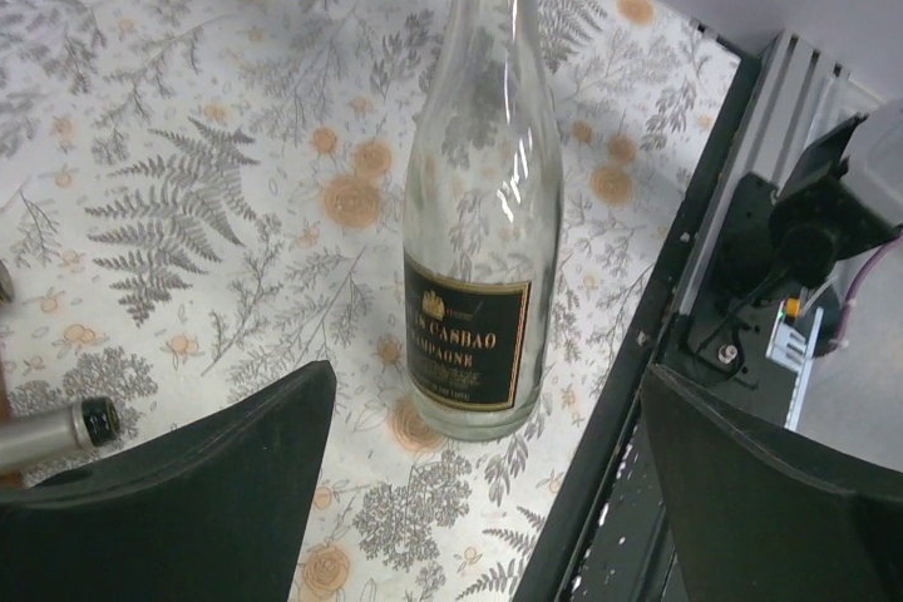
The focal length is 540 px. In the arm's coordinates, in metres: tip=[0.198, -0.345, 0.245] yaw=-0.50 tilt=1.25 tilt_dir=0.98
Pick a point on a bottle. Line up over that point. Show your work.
Bottle: pixel (482, 212)
Going straight down, the gripper lands at: (403, 456)
Gap right in the image ≈ 0.012 m
Gap up in the image ≈ 0.089 m
Image right, in the arm's axes = (cos(yaw), sin(yaw)) = (cos(-0.50), sin(-0.50)) = (0.878, -0.479)
Image up, in the arm's axes = (-sin(yaw), cos(yaw)) = (0.479, 0.878)
Move = gap right * image right + gap up * image up = 0.012 * (0.878, -0.479) + 0.089 * (0.479, 0.878) = (0.053, 0.072) m
Goal = tip + move = (0.198, -0.345) + (0.053, 0.072) = (0.251, -0.273) m
Length of the move = sqrt(0.053^2 + 0.072^2) = 0.089 m
Already lined up (within 0.02 m)? 0.089 >= 0.02, so no
